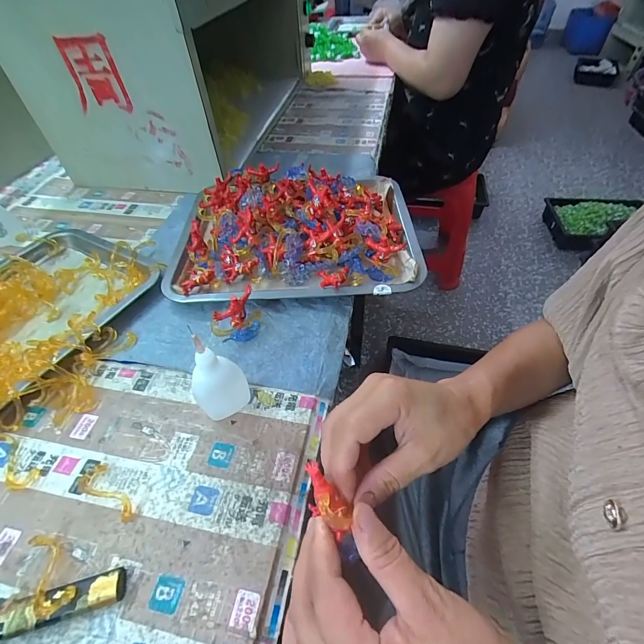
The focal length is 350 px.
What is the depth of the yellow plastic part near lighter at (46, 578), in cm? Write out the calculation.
Edges: (44, 534), (49, 617)
Real size ≈ 5.8 cm
Apparent size = √((49 − 44)² + (617 − 534)²) = 83 px
Distance from the camera = focal length × real size ÷ apparent size = 350 × 5.8 ÷ 83 = 24.5 cm
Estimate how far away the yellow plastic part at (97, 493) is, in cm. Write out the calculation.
Edges: (90, 469), (127, 522)
Real size ≈ 5.1 cm
Apparent size = √((127 − 90)² + (522 − 469)²) = 65 px
Distance from the camera = focal length × real size ÷ apparent size = 350 × 5.1 ÷ 65 = 27.5 cm
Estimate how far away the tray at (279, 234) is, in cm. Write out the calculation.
Edges: (162, 278), (427, 268)
Real size ≈ 35.1 cm
Apparent size = √((427 − 162)² + (278 − 268)²) = 265 px
Distance from the camera = focal length × real size ÷ apparent size = 350 × 35.1 ÷ 265 = 46.4 cm
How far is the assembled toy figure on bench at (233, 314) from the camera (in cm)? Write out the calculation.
Edges: (247, 285), (247, 341)
Real size ≈ 5.9 cm
Apparent size = 341 − 285 = 56 px
Distance from the camera = focal length × real size ÷ apparent size = 350 × 5.9 ÷ 56 = 36.9 cm
